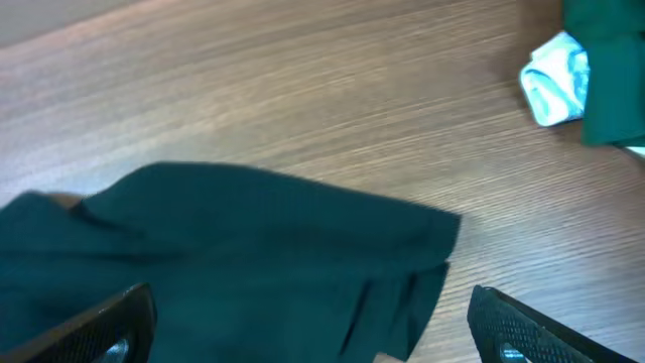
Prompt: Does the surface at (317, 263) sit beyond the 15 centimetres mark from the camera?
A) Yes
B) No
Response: A) Yes

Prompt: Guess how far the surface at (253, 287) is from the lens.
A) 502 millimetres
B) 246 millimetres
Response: B) 246 millimetres

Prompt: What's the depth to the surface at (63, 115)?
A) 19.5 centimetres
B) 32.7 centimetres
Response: B) 32.7 centimetres

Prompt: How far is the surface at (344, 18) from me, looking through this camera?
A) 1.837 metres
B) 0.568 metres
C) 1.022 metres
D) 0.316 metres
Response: D) 0.316 metres

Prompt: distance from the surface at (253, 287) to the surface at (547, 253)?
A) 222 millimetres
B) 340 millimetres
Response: A) 222 millimetres

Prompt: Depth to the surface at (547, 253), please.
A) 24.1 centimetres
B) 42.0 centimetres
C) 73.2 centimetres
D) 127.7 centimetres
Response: A) 24.1 centimetres

